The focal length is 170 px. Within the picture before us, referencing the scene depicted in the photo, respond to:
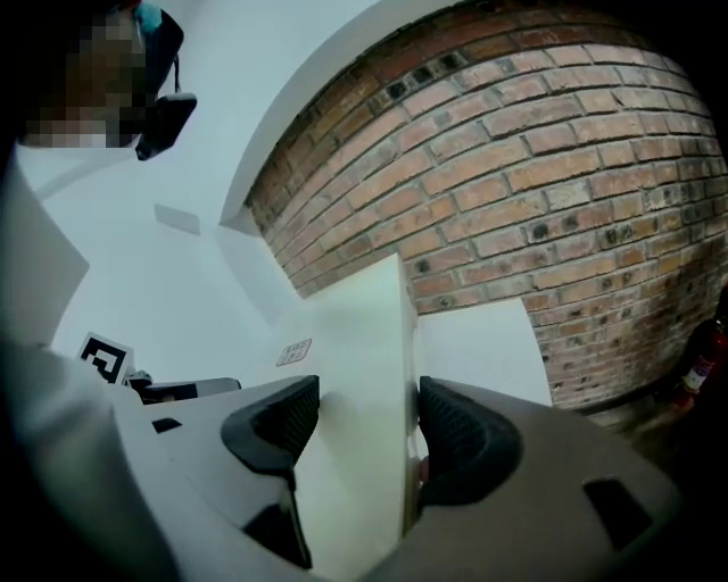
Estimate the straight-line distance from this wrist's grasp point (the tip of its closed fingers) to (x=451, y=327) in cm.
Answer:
39.7

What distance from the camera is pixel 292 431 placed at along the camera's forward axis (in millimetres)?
74

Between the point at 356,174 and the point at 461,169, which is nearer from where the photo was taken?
the point at 461,169

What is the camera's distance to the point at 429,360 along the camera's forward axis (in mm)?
378

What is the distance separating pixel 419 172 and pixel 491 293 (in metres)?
0.36

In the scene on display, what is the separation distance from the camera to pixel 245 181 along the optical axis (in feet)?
1.53

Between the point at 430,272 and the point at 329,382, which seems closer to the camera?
the point at 329,382

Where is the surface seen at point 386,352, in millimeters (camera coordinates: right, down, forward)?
(13, 42, 110)

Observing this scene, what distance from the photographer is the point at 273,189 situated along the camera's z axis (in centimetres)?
55.6

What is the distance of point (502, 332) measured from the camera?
12.65 inches

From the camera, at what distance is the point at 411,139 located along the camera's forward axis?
310 millimetres

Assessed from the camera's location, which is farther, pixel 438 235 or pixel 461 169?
pixel 438 235

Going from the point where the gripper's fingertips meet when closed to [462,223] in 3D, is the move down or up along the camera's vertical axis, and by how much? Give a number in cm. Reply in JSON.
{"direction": "up", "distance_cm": 20.9}

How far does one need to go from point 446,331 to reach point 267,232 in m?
0.80

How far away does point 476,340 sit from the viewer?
35.0cm

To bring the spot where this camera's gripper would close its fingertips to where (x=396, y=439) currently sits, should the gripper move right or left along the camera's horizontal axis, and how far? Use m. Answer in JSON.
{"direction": "right", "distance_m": 0.022}

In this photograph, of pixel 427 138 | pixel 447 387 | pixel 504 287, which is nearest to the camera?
pixel 447 387

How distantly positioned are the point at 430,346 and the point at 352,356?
0.35 meters

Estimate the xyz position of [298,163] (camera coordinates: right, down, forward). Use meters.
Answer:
(-0.220, -0.410, 0.460)

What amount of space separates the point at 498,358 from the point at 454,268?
0.24 metres

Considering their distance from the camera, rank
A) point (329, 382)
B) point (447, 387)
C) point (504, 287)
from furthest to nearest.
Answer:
point (504, 287) → point (329, 382) → point (447, 387)

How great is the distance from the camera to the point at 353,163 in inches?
15.67

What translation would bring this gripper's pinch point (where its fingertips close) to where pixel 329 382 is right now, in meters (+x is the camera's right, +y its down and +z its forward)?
(-0.020, 0.014, 0.008)

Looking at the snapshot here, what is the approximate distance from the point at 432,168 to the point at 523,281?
1.149ft

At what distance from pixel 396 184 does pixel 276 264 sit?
2.114 feet

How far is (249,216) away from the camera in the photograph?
69.2 cm

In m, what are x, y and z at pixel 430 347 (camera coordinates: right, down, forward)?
(0.161, 0.145, 0.410)
